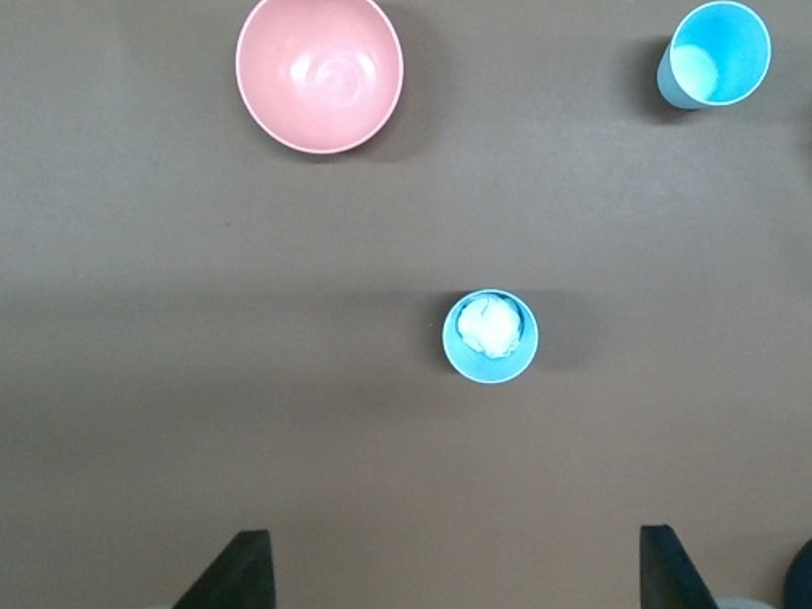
What distance is the blue cup at (x=715, y=58) from the camera at (inches)? A rough figure will do. Spell it out.
twenty-one inches
Tell me how wide the pink bowl at (x=318, y=47) is. In inches, please. A rough figure will do. Spell it out.
five inches
How broad is the blue cup at (x=715, y=58) (inches)? A rough figure will do. Spell it out.
three inches
